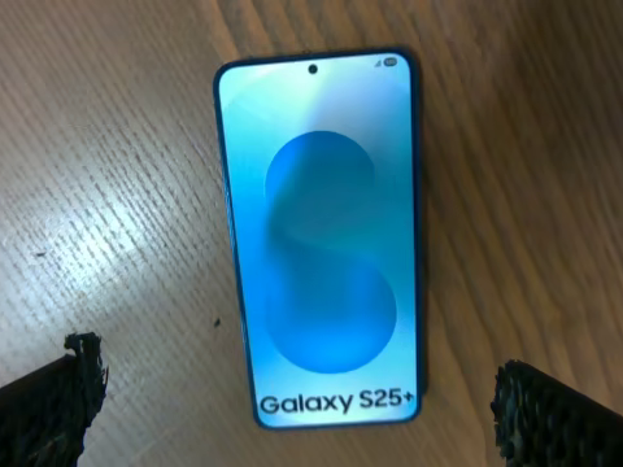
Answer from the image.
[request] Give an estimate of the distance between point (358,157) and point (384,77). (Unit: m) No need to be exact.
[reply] 0.03 m
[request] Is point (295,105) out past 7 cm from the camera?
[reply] yes
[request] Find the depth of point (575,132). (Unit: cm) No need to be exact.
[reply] 17 cm
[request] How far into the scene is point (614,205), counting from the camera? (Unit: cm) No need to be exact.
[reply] 18 cm
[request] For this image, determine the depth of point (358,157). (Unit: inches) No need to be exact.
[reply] 7 in
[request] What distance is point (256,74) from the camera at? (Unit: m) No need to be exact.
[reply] 0.16 m
